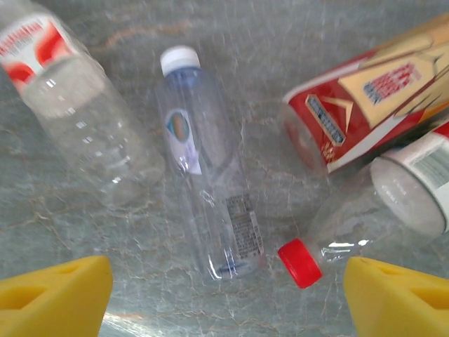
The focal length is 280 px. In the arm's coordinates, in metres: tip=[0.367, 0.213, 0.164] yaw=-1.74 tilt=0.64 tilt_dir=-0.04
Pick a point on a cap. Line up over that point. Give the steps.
Cap: pixel (302, 266)
Going straight down, the gripper lands at: (243, 240)
Gap right in the picture ≈ 0.040 m
Gap up in the picture ≈ -0.015 m
Picture right, in the arm's axes = (cos(yaw), sin(yaw)) = (cos(-1.74), sin(-1.74)) = (-0.168, -0.986)
Picture up, in the arm's axes = (-sin(yaw), cos(yaw)) = (0.986, -0.168)
Move = gap right * picture right + gap up * picture up = 0.040 * (-0.168, -0.986) + (-0.015) * (0.986, -0.168) = (-0.022, -0.037) m
New position = tip + move = (0.367, 0.213) + (-0.022, -0.037) = (0.345, 0.176) m
Distance to move = sqrt((-0.022)^2 + (-0.037)^2) = 0.043 m
Already lined up (within 0.02 m)? 0.043 >= 0.02, so no
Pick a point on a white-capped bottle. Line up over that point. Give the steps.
White-capped bottle: pixel (63, 84)
Going straight down, the gripper lands at: (243, 240)
Gap right in the picture ≈ -0.131 m
Gap up in the picture ≈ 0.115 m
Picture right, in the arm's axes = (cos(yaw), sin(yaw)) = (cos(-1.74), sin(-1.74)) = (-0.168, -0.986)
Picture up, in the arm's axes = (-sin(yaw), cos(yaw)) = (0.986, -0.168)
Move = gap right * picture right + gap up * picture up = -0.131 * (-0.168, -0.986) + 0.115 * (0.986, -0.168) = (0.135, 0.110) m
New position = tip + move = (0.367, 0.213) + (0.135, 0.110) = (0.502, 0.323) m
Distance to move = sqrt(0.135^2 + 0.110^2) = 0.174 m
Already lined up (within 0.02 m)? 0.174 >= 0.02, so no
